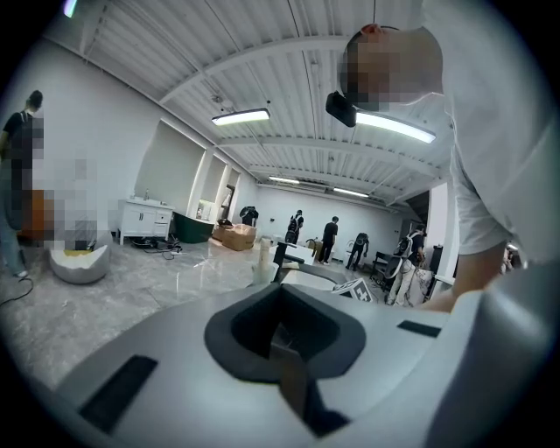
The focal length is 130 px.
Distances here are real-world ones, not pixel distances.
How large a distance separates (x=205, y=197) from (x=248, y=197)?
73.96 inches

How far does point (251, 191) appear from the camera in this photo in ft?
17.406

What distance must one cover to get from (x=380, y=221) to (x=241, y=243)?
4.528 metres

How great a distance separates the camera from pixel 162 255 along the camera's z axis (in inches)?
71.03

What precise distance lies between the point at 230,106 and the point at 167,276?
2779 millimetres

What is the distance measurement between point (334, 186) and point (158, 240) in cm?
491.1

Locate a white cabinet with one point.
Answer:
(140, 219)

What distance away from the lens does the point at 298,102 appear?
5.360 feet

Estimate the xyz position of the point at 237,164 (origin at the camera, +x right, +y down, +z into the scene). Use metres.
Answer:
(-1.517, -2.065, 4.409)

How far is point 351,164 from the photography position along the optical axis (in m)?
2.963

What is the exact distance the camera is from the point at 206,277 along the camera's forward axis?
173.9cm

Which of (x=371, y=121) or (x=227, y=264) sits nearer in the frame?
(x=371, y=121)

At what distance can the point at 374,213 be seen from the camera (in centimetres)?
396.5

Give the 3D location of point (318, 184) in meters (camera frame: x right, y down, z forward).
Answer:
(1.336, -1.285, 4.349)

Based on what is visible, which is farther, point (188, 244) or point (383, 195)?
point (383, 195)

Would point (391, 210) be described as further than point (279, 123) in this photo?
Yes

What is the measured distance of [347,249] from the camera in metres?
4.284

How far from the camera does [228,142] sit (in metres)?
3.067
